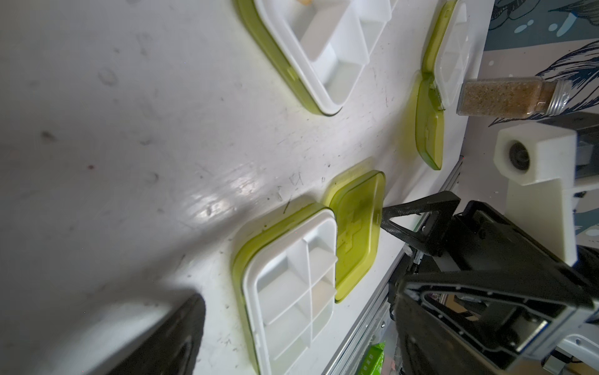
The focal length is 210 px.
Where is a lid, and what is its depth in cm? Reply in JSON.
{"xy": [356, 203], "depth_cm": 16.8}
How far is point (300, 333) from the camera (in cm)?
12.5
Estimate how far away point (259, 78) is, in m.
0.088
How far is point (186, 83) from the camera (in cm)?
7.0
